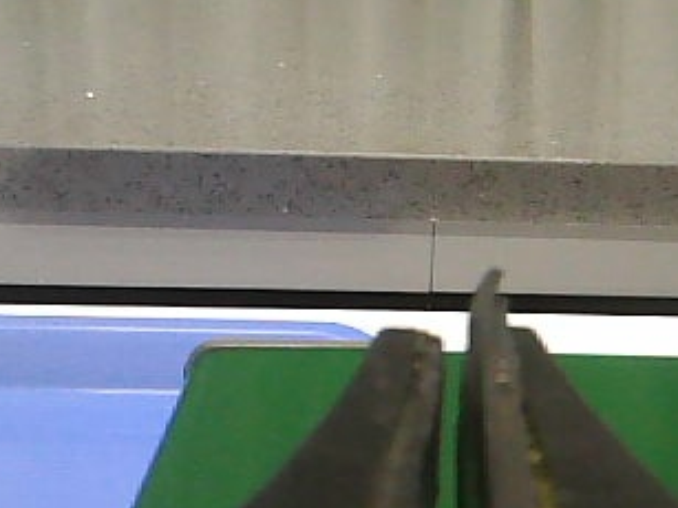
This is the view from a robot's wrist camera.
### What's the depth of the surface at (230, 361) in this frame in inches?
17.5 inches.

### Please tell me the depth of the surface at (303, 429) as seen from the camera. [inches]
15.8 inches.

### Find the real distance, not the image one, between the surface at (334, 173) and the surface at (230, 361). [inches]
Just about 7.7 inches.

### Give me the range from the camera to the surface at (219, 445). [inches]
Approximately 15.5 inches.

